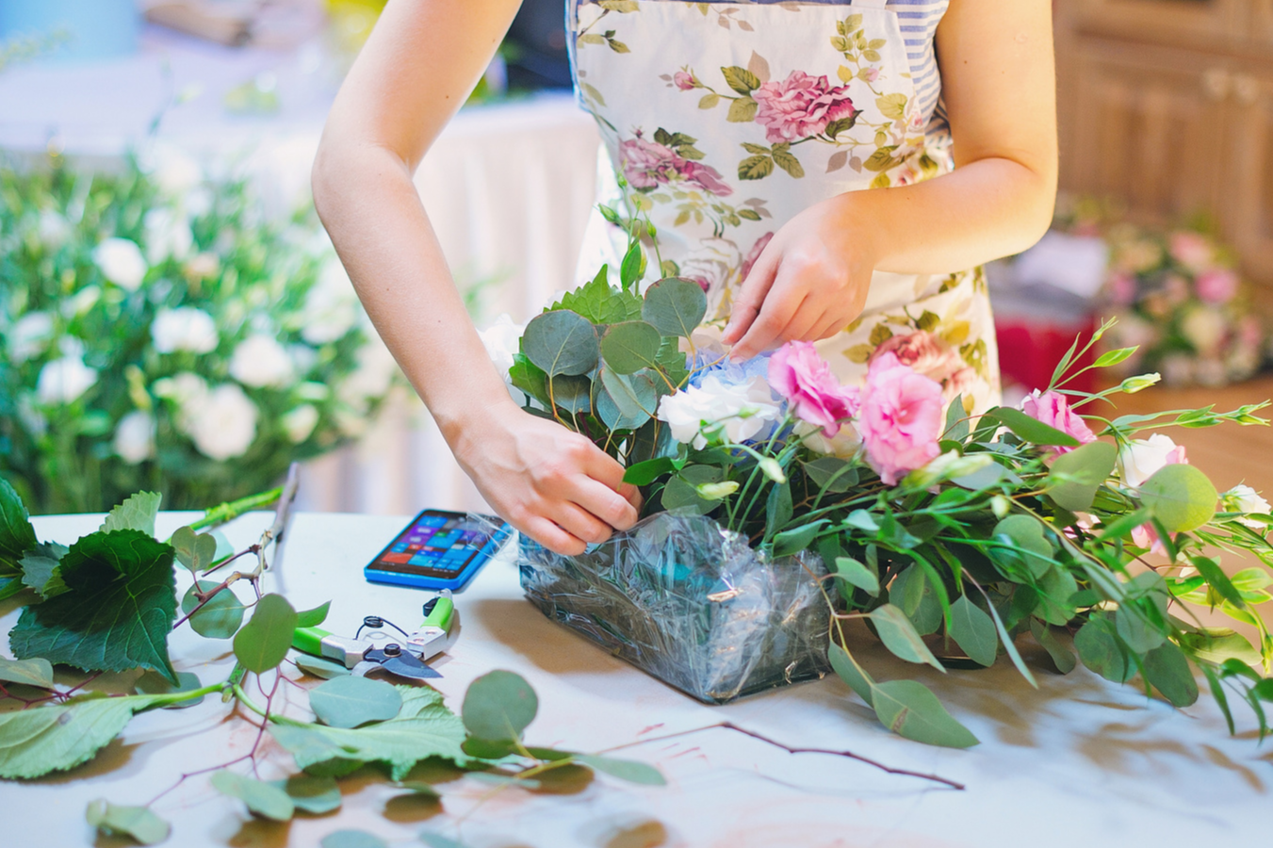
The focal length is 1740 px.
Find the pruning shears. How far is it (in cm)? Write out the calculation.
Location: (387, 644)
Endpoints: (292, 645), (452, 634)
Apparent size = √((452 − 292)² + (645 − 634)²) = 160 px
Real size ≈ 10.3 cm
Distance from the camera = focal length × real size / apparent size = 1740 × 10.3 / 160 = 112.0 cm
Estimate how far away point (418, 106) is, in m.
1.310
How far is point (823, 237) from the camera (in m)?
1.168
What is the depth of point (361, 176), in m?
1.257
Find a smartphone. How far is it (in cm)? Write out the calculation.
Location: (438, 550)
Endpoints: (365, 573), (512, 529)
Apparent size = √((512 − 365)² + (573 − 529)²) = 153 px
Real size ≈ 11.1 cm
Distance from the camera = focal length × real size / apparent size = 1740 × 11.1 / 153 = 126.2 cm
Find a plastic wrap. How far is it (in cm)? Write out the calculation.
Location: (689, 606)
Endpoints: (518, 562), (826, 637)
Apparent size = √((826 − 518)² + (637 − 562)²) = 317 px
Real size ≈ 19.5 cm
Distance from the camera = focal length × real size / apparent size = 1740 × 19.5 / 317 = 107.0 cm
